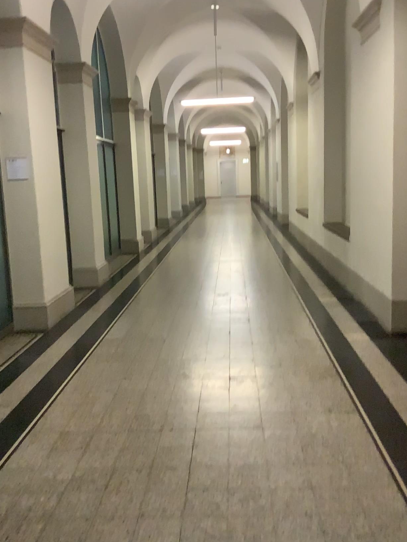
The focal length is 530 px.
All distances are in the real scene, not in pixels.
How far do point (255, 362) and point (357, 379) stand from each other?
816 millimetres

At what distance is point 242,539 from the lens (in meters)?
2.25

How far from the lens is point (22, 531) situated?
2.36 meters

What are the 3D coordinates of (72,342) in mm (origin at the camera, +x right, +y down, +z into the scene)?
(-1197, 652, 4919)

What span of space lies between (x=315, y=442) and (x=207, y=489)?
732 millimetres

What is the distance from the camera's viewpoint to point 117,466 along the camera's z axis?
283cm

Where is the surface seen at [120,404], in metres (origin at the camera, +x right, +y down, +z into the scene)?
(-0.56, 0.89, 3.60)

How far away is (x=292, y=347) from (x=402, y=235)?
143 cm

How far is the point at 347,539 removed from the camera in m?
2.21

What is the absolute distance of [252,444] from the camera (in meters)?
3.00

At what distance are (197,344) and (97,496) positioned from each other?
222cm

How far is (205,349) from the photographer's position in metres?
4.58

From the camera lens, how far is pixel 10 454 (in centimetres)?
298

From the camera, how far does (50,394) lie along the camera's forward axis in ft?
12.5

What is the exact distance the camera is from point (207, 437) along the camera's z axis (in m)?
3.11

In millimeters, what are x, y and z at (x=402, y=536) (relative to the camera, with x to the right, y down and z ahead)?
(817, 1090, 2219)
